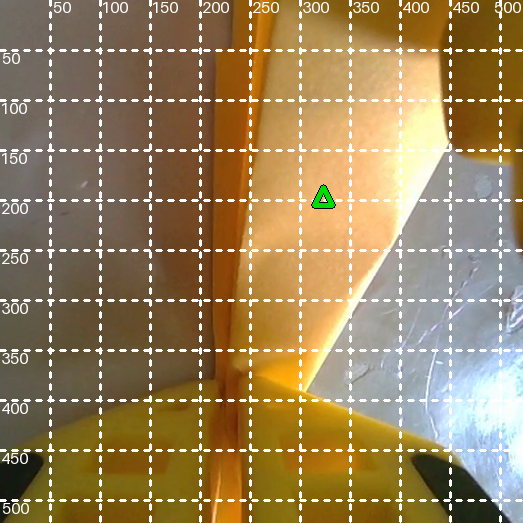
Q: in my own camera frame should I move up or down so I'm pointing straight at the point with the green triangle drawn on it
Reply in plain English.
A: Pointing the TCP at the point with the green triangle drawn on it means moving it in the image up.
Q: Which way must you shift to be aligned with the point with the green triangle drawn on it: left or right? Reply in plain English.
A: With the gripper as reference, the point with the green triangle drawn on it sits to the right.
